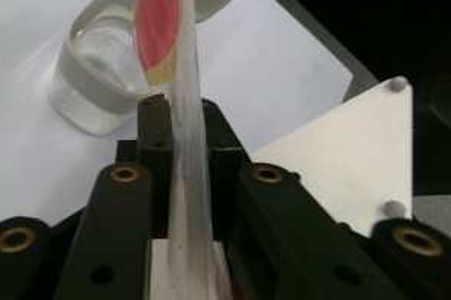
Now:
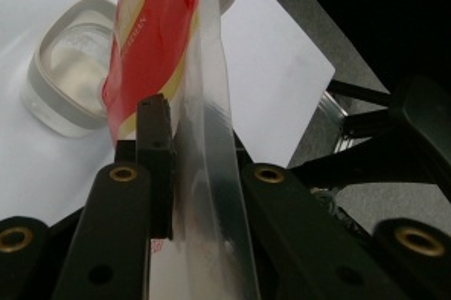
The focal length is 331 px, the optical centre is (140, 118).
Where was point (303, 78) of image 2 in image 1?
[322, 83]
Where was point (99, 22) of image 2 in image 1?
[122, 14]
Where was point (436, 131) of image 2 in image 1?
out of view
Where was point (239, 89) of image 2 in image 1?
[259, 92]
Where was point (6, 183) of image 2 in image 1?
[34, 179]
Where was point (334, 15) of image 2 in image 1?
[345, 41]
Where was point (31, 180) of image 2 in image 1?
[58, 176]
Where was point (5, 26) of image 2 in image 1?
[33, 34]
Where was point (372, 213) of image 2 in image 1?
hidden
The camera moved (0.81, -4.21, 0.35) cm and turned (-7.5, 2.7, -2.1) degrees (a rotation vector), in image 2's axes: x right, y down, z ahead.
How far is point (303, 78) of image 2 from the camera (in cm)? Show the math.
Match in image 1: (322, 83)
Lens distortion: small
Corrected for the turn = (322, 83) rotated by (7.5, -2.7, 2.1) degrees = (308, 46)
Shift in y = 46 - 78 = -32 px
Pixels from centre = 46 - 118 = -72 px
Depth = (focal length * move down - pixels from centre * move ahead) / shift = (331 * (-4.21) - (-72) * 0.35) / (-32) = (-1393.51 - (-25.2)) / (-32) = -1368.31 / (-32) = 42.8 cm
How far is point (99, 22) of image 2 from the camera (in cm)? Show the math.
Match in image 1: (122, 14)
Lens distortion: small
Corrected for the turn = (122, 14) rotated by (7.5, -2.7, 2.1) degrees = (110, -37)
Shift in y = -37 - 22 = -59 px
Pixels from centre = -37 - 118 = -155 px
Depth = (focal length * move down - pixels from centre * move ahead) / shift = (331 * (-4.21) - (-155) * 0.35) / (-59) = (-1393.51 - (-54.25)) / (-59) = -1339.26 / (-59) = 22.7 cm
